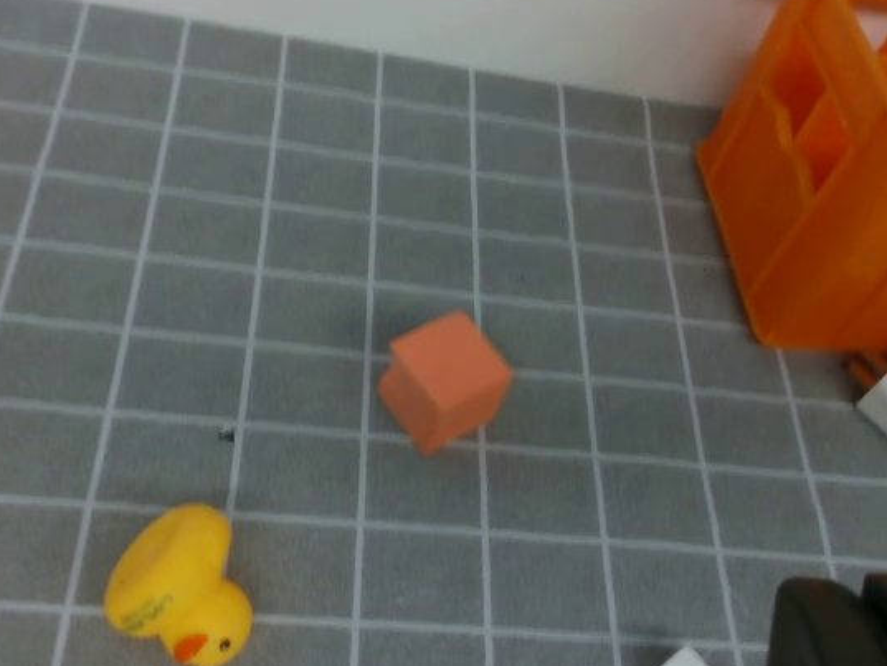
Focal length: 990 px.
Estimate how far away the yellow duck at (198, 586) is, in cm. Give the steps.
Actual span ≈ 4.7 cm
Edges: (127, 550), (252, 614)
Apparent span = √((252 − 127)² + (614 − 550)²) = 140 px
Distance = focal length × actual span / apparent span = 990 × 4.7 / 140 = 33.2 cm
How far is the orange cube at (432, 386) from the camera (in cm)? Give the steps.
Actual span ≈ 5.0 cm
Edges: (394, 416), (491, 343)
Apparent span = √((491 − 394)² + (416 − 343)²) = 121 px
Distance = focal length × actual span / apparent span = 990 × 5.0 / 121 = 40.9 cm
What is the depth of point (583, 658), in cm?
37.3
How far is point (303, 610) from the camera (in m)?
0.361
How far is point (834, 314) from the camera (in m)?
0.452
